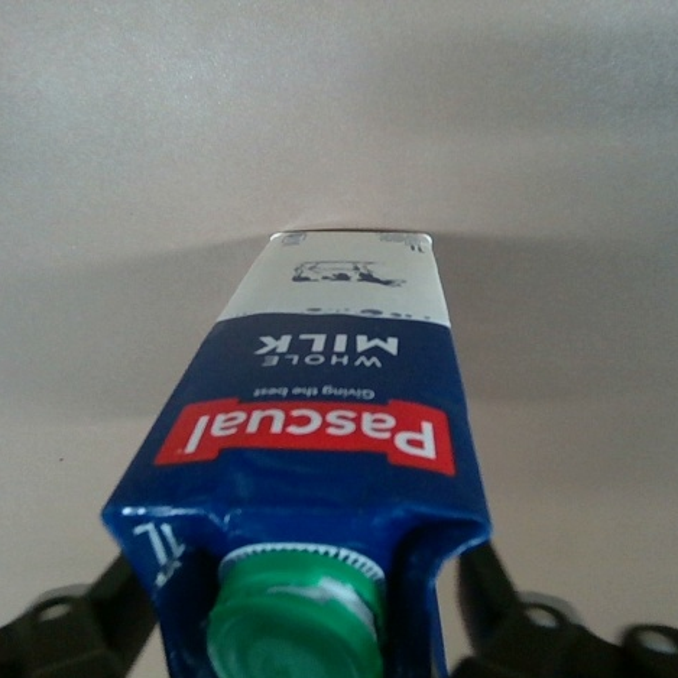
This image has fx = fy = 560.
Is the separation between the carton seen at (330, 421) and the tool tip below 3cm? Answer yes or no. no
